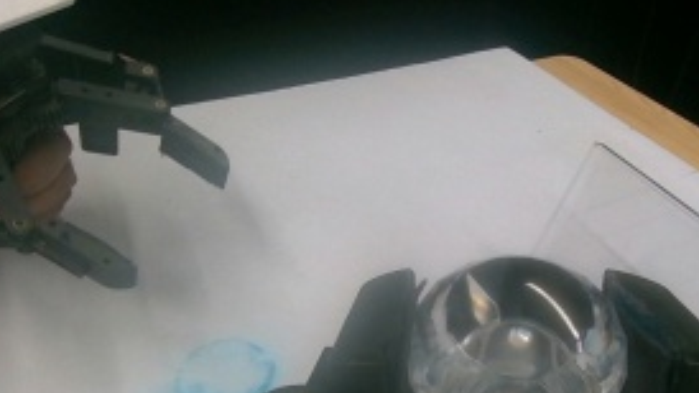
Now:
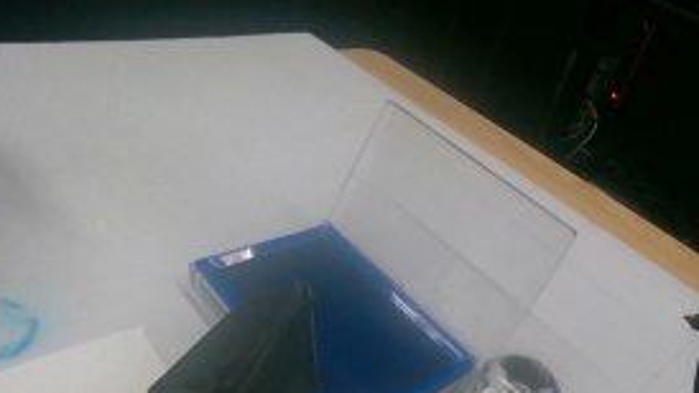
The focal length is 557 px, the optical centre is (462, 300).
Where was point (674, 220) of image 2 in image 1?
out of view
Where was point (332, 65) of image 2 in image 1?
[529, 79]
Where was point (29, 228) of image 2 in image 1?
[268, 272]
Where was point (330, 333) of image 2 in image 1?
hidden
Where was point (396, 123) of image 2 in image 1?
[602, 166]
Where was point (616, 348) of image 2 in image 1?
out of view
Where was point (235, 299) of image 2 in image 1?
hidden
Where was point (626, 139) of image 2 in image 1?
out of view
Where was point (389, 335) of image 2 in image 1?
out of view
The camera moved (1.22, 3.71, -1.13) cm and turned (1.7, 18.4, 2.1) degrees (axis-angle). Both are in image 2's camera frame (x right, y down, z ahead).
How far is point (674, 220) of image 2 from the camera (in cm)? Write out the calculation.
Same point in image 1: out of view, so can't triangulate
Estimated depth ≈ 189.2 cm
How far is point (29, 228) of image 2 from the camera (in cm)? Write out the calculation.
Same point in image 1: (268, 272)
Lens distortion: small
Corrected for the turn = (268, 272) rotated by (-1.7, -18.4, -2.1) degrees = (33, 297)
Shift in y = 297 - 228 = 69 px
Pixels from centre = 297 - 300 = -3 px
Depth = (focal length · move down - pixels from centre · move ahead) / shift = (557 · 3.71 - (-3) · (-1.13)) / 69 = (2066.47 - 3.39) / 69 = 2063.08 / 69 = 29.9 cm
